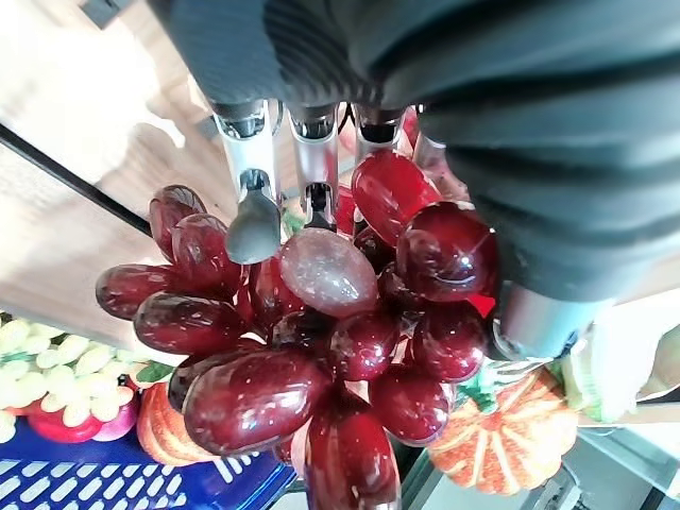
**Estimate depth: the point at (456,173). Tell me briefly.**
It's 6.6 centimeters away.

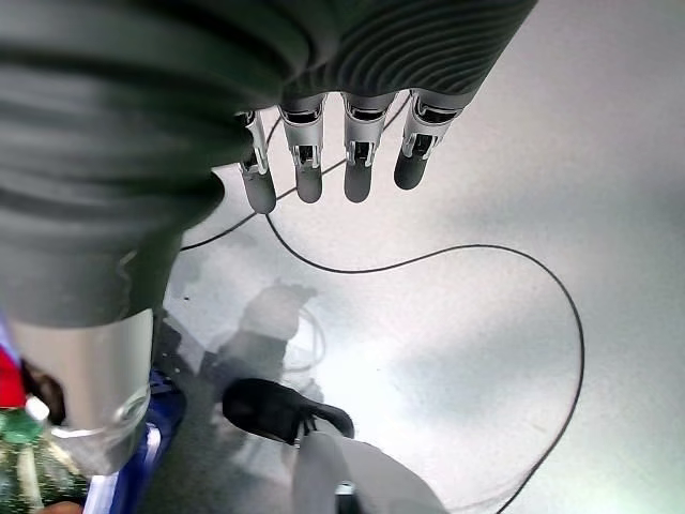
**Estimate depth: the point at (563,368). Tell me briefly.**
It's 58.3 centimeters away.

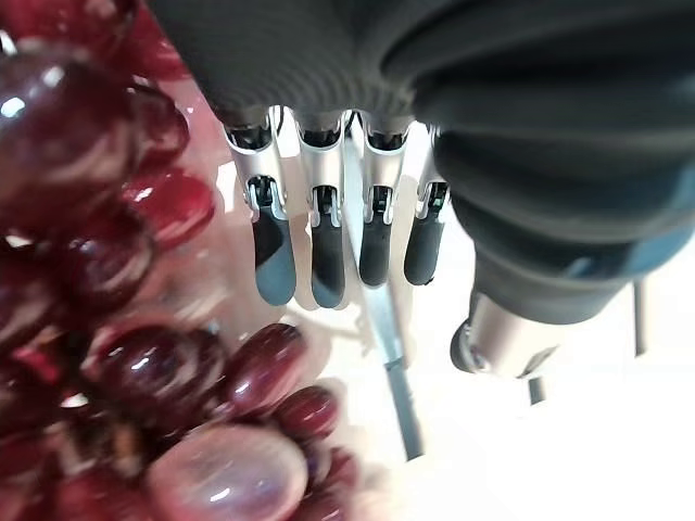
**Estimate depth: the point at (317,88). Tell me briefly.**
It's 6.1 centimeters away.

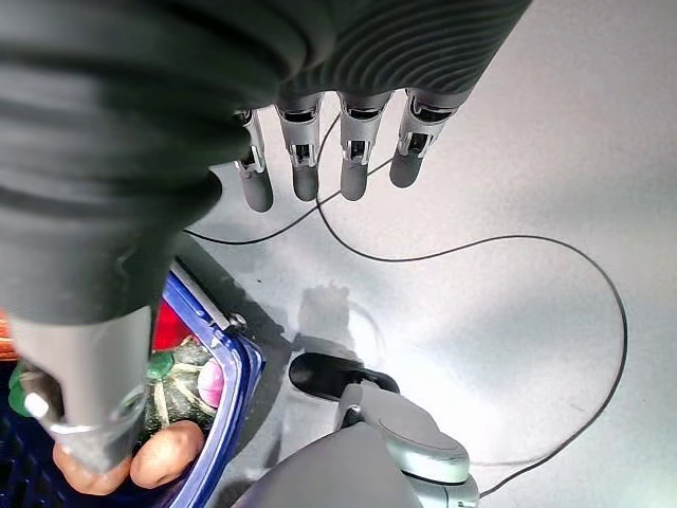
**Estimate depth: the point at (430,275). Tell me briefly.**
It's 63.0 centimeters away.

